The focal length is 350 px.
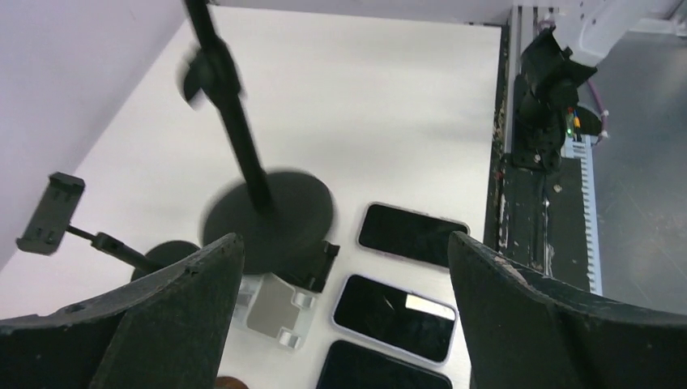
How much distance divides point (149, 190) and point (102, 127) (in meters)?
0.199

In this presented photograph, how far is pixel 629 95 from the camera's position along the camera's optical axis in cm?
58.6

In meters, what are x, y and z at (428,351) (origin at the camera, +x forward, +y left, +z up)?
(0.419, -0.096, -0.187)

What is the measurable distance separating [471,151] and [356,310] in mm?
309

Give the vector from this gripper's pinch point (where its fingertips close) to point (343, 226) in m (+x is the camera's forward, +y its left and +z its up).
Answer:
(0.368, 0.005, -0.027)

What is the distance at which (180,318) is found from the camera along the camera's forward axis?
3.59 inches

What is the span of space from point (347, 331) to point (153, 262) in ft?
0.875

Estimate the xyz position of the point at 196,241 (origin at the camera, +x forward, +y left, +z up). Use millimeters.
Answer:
(528, 231, -70)

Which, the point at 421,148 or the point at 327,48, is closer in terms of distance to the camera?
the point at 421,148

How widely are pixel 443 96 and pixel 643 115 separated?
320 millimetres

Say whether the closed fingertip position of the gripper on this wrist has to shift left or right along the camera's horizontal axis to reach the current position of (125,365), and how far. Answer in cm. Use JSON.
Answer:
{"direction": "left", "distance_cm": 4.3}

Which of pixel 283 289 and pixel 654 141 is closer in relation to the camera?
pixel 283 289

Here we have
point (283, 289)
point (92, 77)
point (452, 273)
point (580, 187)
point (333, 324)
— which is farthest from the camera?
point (92, 77)

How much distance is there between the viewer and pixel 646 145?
0.535 metres

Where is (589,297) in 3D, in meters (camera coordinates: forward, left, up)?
(0.082, -0.057, -0.024)

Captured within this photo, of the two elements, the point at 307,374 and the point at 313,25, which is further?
the point at 313,25

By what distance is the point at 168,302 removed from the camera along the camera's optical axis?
8.5cm

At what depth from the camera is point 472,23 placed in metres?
0.767

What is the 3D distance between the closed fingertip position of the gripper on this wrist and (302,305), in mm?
336

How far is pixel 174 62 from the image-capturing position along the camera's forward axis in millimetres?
737

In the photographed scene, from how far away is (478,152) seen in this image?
1.832 feet

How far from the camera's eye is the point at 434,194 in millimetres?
529

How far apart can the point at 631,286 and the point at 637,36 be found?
50.2 centimetres

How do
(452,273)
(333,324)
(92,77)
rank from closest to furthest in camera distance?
(452,273)
(333,324)
(92,77)

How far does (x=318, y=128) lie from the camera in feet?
2.008

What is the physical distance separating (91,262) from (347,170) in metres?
0.416

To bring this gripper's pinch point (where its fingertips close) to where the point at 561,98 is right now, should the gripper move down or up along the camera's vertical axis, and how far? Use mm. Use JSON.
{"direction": "up", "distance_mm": 151}
